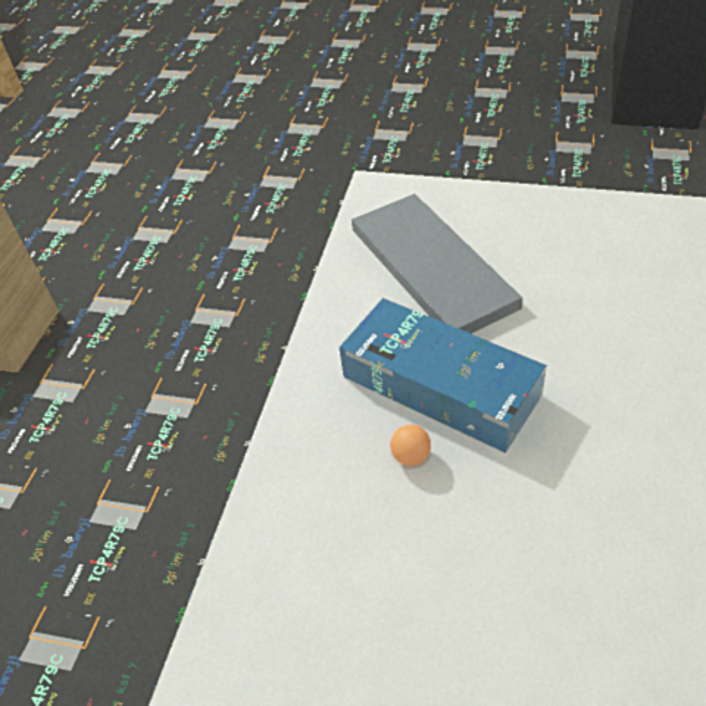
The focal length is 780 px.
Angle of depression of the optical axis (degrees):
48
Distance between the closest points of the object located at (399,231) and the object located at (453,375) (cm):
1.9
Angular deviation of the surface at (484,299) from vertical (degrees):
90
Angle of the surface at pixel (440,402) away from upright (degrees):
1
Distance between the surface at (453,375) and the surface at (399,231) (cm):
28.6
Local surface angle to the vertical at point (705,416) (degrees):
90
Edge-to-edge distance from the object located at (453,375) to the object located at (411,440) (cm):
3.2
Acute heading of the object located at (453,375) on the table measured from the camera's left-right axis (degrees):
34
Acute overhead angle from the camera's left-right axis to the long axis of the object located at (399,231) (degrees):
61
